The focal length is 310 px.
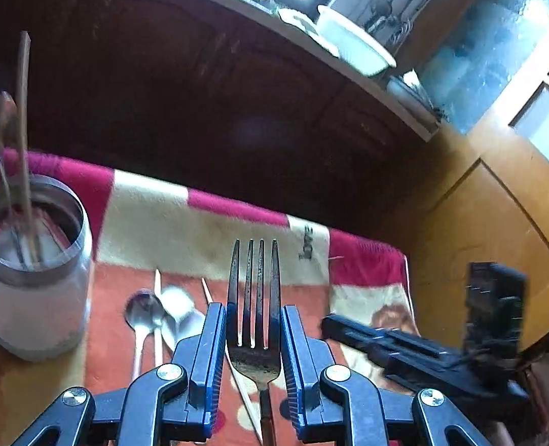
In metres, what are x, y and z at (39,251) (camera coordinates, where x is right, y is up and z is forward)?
(-0.170, -0.018, 0.180)

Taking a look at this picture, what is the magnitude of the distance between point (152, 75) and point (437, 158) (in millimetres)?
1138

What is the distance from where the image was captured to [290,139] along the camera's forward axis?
1111 mm

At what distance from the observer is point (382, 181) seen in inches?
53.53

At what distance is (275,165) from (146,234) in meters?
0.889

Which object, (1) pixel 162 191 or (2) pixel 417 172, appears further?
(2) pixel 417 172

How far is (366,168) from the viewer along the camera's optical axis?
1.284 metres

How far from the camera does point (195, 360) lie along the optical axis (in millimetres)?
82

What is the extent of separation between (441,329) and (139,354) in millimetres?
1084

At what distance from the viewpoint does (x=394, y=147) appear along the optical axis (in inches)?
48.55

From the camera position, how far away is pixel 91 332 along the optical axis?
0.246 m

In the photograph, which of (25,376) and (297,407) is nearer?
(297,407)

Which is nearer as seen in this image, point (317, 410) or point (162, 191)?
point (317, 410)

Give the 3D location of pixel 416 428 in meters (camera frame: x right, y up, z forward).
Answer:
(0.037, -0.050, 0.060)

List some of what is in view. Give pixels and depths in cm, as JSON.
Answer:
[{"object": "steel fork", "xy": [256, 361], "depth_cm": 10.8}, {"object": "bowl", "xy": [357, 41], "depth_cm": 94.1}, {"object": "white utensil jar", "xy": [35, 270], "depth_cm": 14.1}, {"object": "patterned cloth", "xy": [149, 224], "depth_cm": 34.2}]

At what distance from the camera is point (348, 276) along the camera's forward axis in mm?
521

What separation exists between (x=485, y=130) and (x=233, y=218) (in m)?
1.162

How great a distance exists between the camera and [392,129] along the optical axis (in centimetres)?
116.2
